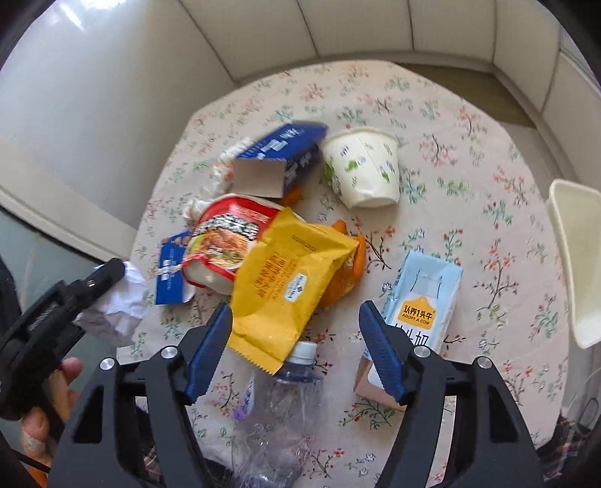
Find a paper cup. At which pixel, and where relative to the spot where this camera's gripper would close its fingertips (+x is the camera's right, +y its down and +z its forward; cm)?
[364,173], offset (6.1, -10.6, 7.0)

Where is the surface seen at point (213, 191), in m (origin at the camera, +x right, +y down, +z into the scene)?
(-0.108, -0.075, 0.281)

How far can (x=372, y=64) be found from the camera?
1.028ft

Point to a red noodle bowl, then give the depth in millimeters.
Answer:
(222,240), 197 millimeters

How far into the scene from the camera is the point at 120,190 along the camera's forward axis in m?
0.410

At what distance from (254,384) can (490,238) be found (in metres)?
0.254

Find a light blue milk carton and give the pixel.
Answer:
(417, 311)

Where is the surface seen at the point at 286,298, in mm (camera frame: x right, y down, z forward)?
(-8, 38, 176)

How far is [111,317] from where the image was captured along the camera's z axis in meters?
0.128

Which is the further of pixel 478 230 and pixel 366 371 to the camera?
pixel 478 230

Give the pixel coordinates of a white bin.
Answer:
(574, 255)

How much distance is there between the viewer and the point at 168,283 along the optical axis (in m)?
0.249

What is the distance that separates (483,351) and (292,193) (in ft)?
0.796

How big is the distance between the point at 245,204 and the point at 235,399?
0.635 ft

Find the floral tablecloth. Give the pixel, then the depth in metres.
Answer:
(469,158), 0.204 metres

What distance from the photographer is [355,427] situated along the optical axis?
0.153 metres

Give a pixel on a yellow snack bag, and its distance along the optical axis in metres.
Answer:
(285, 282), 0.182 metres

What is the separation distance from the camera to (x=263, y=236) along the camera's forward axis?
0.196m

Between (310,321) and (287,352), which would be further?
(310,321)

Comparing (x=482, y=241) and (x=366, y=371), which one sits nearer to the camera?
(x=366, y=371)

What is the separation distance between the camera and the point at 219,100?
40.9 cm

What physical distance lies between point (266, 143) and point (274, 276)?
13.0 centimetres

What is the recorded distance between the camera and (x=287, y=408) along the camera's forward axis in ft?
0.576
